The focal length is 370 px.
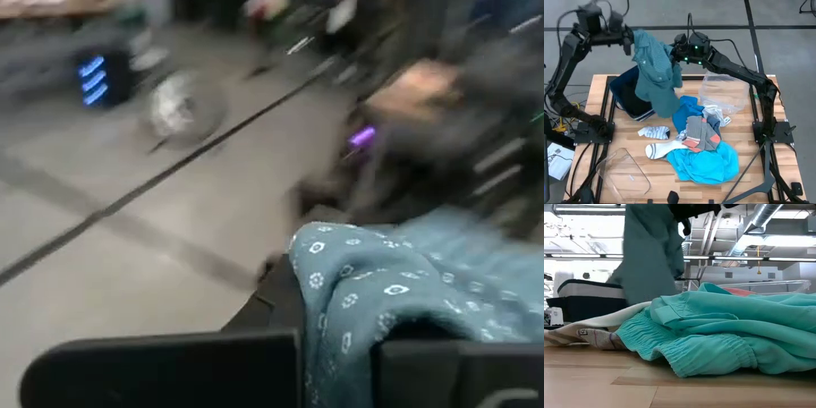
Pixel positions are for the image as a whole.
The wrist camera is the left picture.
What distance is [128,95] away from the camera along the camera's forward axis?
134.44 inches

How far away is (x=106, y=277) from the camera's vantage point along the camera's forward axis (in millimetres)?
1843

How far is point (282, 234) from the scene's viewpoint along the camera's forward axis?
2.213 m

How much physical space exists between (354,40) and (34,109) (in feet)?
10.488

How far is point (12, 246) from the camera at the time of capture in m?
1.962

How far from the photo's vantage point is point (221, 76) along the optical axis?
160.01 inches

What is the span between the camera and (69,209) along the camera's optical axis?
7.387ft

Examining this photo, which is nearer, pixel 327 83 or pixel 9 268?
pixel 9 268

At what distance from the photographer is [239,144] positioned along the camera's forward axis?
3.106 m

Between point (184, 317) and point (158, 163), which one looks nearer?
point (184, 317)

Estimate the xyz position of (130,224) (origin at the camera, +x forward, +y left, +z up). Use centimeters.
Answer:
(219.5, 82.9, -11.8)

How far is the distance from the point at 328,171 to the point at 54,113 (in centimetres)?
239.5

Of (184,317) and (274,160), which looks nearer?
(184,317)

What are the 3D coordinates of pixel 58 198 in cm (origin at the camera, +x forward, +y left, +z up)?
(231.9, 132.3, 3.1)

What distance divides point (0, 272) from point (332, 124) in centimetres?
289.4

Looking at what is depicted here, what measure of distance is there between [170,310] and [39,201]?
4.034 feet

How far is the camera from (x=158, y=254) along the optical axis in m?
2.009
